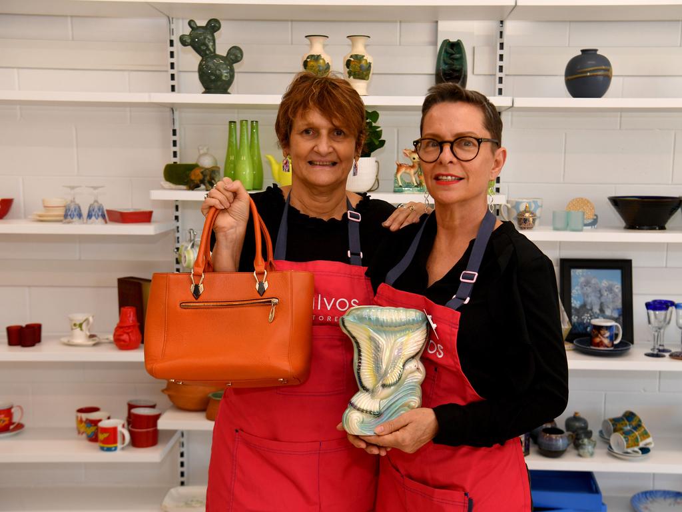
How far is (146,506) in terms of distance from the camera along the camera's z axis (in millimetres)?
2676

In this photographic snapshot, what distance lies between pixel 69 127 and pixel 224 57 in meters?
0.75

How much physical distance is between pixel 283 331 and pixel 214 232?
1.03 feet

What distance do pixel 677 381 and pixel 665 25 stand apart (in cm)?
140

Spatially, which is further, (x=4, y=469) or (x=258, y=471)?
(x=4, y=469)

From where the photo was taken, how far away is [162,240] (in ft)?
8.83

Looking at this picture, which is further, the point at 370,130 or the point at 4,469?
the point at 4,469

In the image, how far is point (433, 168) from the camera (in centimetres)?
129

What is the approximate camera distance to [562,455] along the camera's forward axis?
243 centimetres

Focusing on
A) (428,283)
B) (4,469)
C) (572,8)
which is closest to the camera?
(428,283)

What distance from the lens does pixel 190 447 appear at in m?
2.80

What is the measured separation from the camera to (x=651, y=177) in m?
2.62

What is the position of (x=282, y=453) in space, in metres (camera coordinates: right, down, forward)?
(-0.13, 0.44, 1.49)

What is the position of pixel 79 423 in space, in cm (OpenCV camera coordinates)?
(-101, 65, 258)

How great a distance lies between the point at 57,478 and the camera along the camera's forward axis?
2.80 m

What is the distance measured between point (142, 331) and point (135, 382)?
363mm

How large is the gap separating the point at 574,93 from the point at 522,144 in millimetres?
338

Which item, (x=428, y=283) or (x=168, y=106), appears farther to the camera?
(x=168, y=106)

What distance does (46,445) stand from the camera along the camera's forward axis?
99.7 inches

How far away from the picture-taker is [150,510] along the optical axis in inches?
104

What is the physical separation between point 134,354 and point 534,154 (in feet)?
5.58

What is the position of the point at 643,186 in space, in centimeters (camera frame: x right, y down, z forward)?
(119, -27, 263)

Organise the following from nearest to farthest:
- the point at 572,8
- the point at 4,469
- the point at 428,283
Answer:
the point at 428,283 < the point at 572,8 < the point at 4,469
